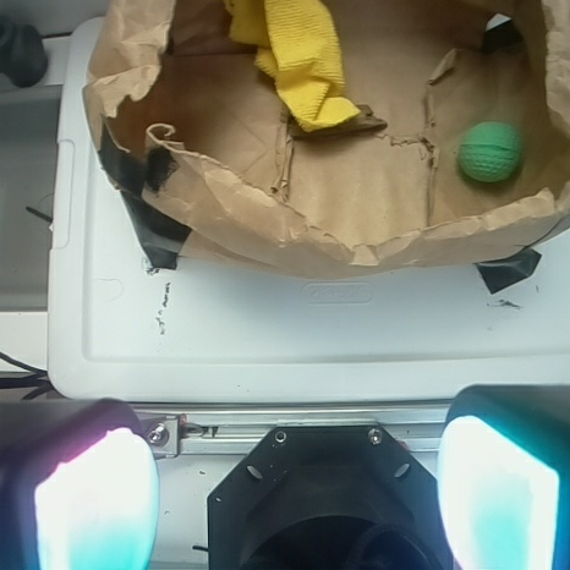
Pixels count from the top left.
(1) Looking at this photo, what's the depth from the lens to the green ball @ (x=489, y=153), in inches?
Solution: It's about 9.8 in away.
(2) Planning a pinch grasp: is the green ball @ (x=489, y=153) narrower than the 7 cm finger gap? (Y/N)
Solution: Y
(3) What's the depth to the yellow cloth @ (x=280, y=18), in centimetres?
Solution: Close to 23.6 cm.
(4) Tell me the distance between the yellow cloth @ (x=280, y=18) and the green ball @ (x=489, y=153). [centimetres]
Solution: It's about 15.3 cm.
